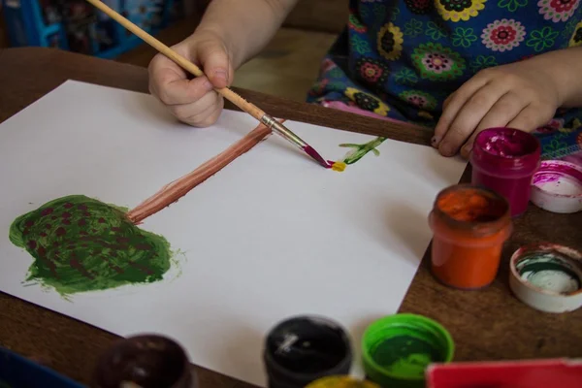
* **the jar of red paint near (468,236) range from camera:** 20 inches
* **the jar of pink paint near (506,164) depth (from camera):** 22 inches
* **closer to viewer the spot at pixel (103,127) vs the spot at pixel (529,202):** the spot at pixel (529,202)
* **the spot at pixel (103,127) to the jar of pink paint near (506,164) straight line:** 12 inches
* **the spot at pixel (122,103) camera range:** 29 inches
